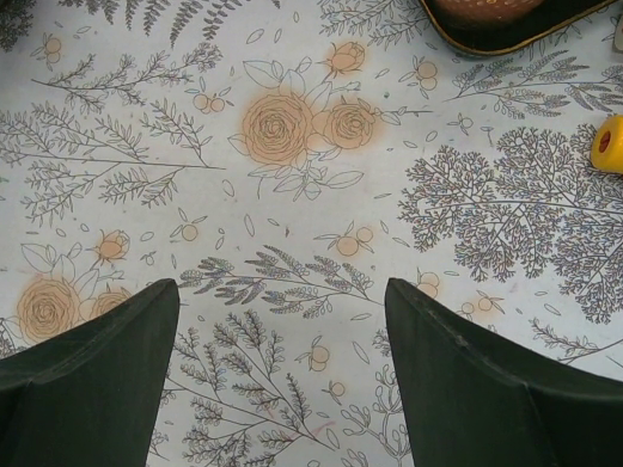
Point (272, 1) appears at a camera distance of 272 millimeters.
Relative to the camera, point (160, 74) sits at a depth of 274 millimeters.
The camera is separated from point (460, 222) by 253 millimeters.
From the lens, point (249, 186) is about 263 millimeters away.
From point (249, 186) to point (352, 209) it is 59 millimeters.
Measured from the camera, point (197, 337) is 259 millimeters away.
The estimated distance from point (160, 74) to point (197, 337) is 156 millimeters.
